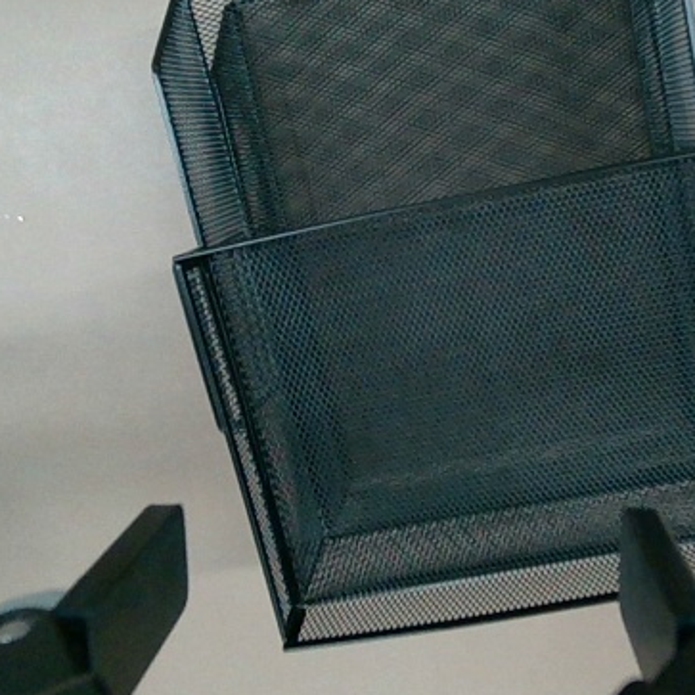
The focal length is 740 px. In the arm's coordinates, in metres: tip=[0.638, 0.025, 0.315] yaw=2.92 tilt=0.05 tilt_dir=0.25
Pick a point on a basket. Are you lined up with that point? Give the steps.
Basket: pixel (450, 380)
Going straight down, the gripper lands at: (458, 282)
Offset right in the image ~ -0.006 m
Offset up in the image ~ -0.065 m
Image right, in the arm's axes = (cos(yaw), sin(yaw)) = (cos(2.92), sin(2.92)) = (-0.976, 0.220)
Image up, in the arm's axes = (-sin(yaw), cos(yaw)) = (-0.220, -0.976)
Move = offset right * image right + offset up * image up = -0.006 * (-0.976, 0.220) + (-0.065) * (-0.220, -0.976) = (0.020, 0.062) m
Goal = tip + move = (0.638, 0.025) + (0.020, 0.062) = (0.658, 0.087) m
Distance to move = sqrt(0.020**2 + 0.062**2) = 0.065 m
Lined up (within 0.02 m)? 0.065 >= 0.02, so no
